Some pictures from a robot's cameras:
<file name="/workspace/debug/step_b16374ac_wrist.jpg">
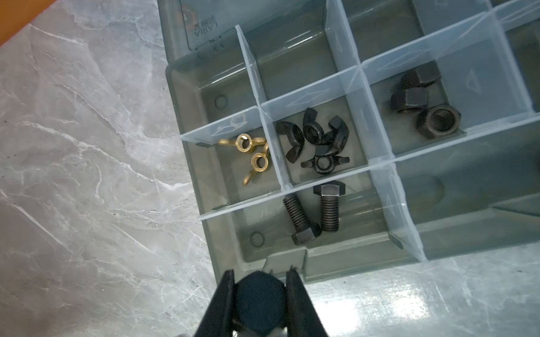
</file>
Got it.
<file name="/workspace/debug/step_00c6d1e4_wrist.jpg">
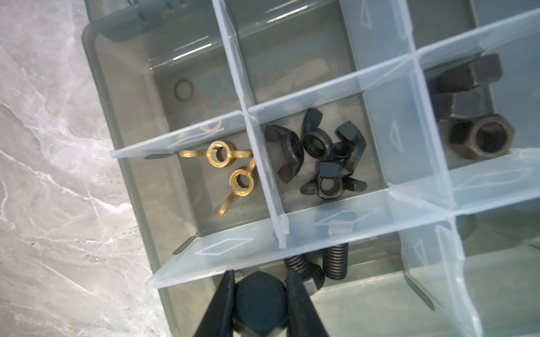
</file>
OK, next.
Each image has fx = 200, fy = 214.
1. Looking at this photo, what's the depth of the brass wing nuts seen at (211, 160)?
13.9cm
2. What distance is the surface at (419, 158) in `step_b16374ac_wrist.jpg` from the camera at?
18.0cm
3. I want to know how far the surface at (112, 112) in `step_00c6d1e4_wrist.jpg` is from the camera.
10.9cm
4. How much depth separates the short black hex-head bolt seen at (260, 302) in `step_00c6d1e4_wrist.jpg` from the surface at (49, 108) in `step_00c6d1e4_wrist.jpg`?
8.5cm
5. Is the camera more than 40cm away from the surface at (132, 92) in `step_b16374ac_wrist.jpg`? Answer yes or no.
no
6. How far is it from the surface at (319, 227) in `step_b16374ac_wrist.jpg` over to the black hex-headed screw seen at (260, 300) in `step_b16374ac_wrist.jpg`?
12.5cm
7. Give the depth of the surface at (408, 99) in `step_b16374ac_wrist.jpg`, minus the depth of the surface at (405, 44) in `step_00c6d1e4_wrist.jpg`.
7.5cm
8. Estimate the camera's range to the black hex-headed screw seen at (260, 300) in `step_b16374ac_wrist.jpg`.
7.2cm
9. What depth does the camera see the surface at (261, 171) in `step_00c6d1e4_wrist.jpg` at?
9.3cm
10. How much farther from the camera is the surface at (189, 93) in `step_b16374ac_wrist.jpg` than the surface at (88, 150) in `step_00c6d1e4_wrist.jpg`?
4.3cm
